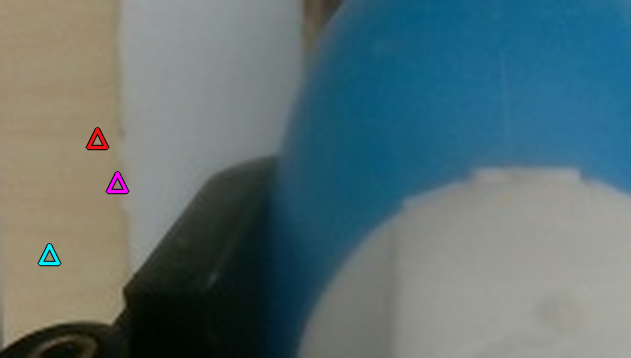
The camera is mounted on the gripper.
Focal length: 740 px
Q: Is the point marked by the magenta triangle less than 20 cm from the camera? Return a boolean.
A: False
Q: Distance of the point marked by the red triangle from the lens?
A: 38.4 cm
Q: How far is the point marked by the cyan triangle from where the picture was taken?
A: 38.9 cm
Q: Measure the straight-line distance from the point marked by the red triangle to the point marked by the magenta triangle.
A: 2.5 cm
